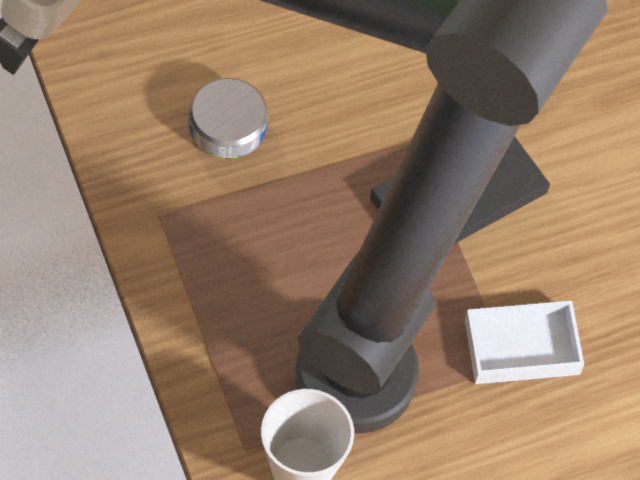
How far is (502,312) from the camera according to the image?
2.33 meters

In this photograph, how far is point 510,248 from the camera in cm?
239.3

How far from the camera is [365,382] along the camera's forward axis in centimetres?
216.7

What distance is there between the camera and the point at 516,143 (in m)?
2.42

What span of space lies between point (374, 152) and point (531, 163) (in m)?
0.17

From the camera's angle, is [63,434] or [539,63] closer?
[539,63]

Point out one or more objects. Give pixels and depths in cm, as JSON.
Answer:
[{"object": "can", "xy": [228, 118], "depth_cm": 240.2}]

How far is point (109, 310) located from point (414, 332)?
1102 mm

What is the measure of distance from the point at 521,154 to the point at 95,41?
48.4cm

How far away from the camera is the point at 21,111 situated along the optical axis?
334.3 centimetres

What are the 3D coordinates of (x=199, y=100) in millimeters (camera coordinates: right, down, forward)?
(-129, -149, 2410)

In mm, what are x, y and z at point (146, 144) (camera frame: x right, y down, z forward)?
(-187, -103, 2421)

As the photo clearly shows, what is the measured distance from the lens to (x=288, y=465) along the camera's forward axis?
2262 mm

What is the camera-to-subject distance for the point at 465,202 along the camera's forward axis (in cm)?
184.4

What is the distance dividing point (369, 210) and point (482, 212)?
0.12 metres

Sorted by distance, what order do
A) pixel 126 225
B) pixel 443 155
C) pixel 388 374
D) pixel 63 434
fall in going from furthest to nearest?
pixel 63 434
pixel 126 225
pixel 388 374
pixel 443 155

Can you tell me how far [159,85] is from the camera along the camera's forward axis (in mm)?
2455

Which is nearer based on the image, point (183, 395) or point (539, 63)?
point (539, 63)
